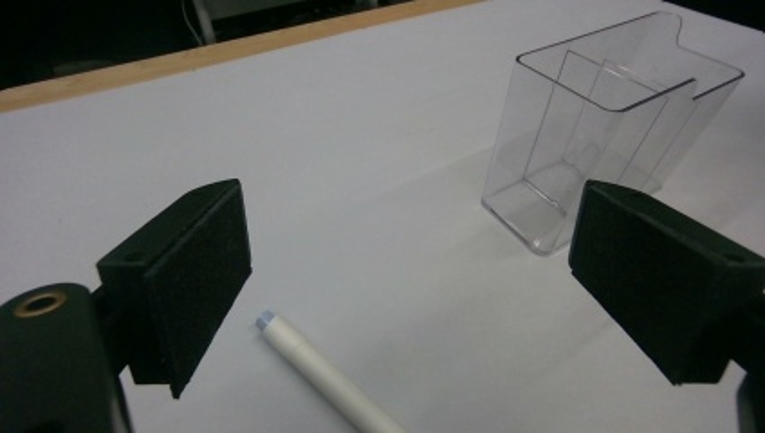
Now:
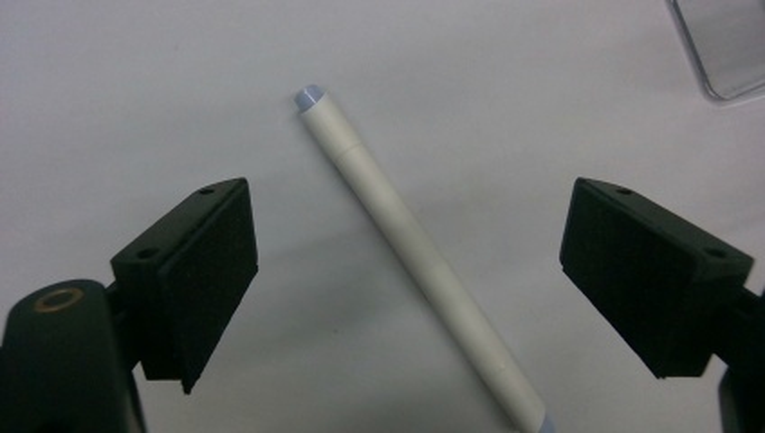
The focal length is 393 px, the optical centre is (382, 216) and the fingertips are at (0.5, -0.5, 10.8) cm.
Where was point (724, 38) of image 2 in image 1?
[534, 220]
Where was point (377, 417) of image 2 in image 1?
out of view
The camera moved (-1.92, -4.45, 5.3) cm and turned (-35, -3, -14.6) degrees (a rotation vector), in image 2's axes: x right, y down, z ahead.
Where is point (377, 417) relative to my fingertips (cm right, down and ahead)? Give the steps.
Match in image 1: out of view, so can't triangulate
Depth ≈ 14.1 cm
Right of the camera = (x − centre x) × depth ÷ focal length = (377 − 382) × 14.1 ÷ 393 = -0.2 cm
Down from the camera = (y − centre y) × depth ÷ focal length = (417 − 216) × 14.1 ÷ 393 = 7.2 cm
Offset = (right, down, depth) − fingertips = (-0.2, 7.2, 14.1) − (0.5, -0.5, 10.8) = (-0.7, 7.7, 3.3) cm
Would closing now pinch that exact spot? no
